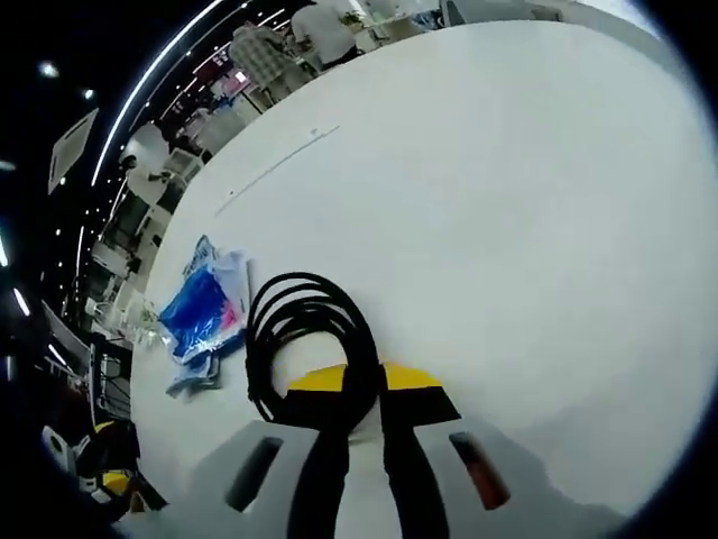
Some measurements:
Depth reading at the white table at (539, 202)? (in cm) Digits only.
12.9
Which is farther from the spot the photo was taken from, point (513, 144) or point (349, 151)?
point (349, 151)
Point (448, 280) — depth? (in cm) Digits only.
13.9
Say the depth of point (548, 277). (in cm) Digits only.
10.8
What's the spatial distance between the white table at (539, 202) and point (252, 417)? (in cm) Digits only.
27.3
